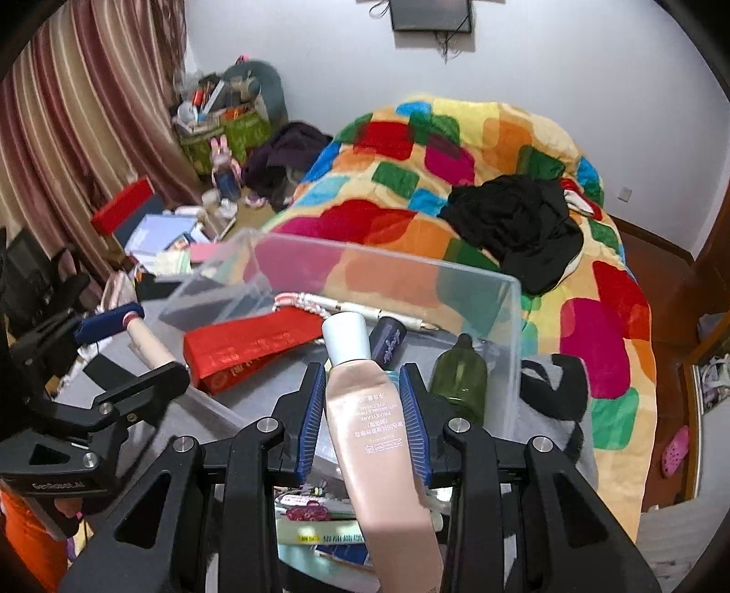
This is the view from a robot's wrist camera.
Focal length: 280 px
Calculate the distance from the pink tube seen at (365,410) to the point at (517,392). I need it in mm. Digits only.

84

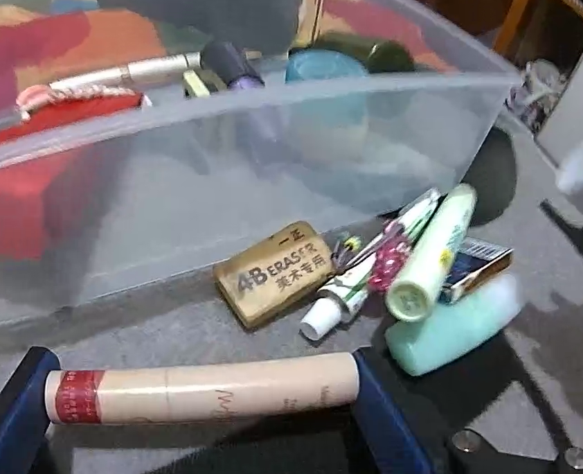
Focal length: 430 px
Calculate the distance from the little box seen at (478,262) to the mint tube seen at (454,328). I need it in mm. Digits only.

35

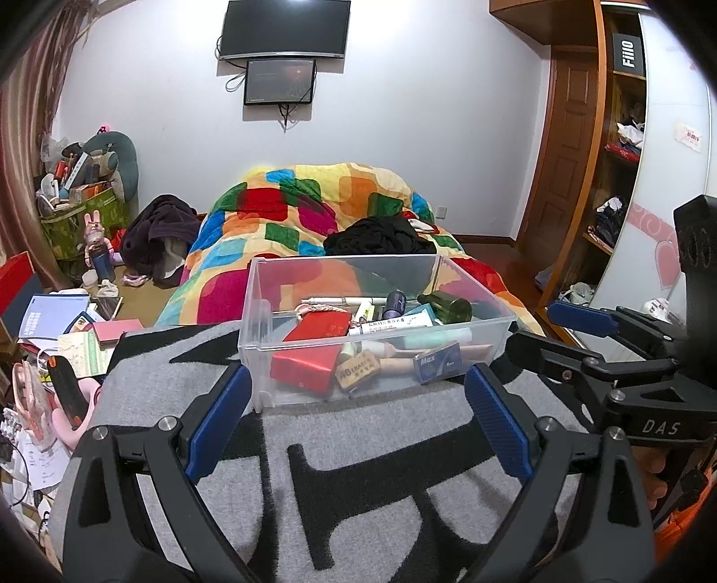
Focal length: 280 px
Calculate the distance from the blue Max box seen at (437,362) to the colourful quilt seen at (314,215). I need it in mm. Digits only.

695

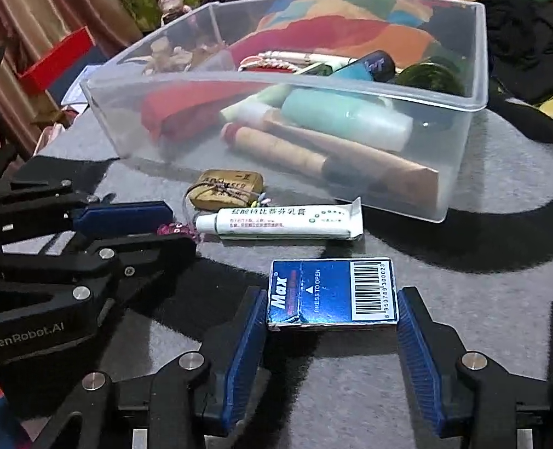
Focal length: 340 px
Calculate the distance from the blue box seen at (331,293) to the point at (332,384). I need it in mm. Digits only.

38

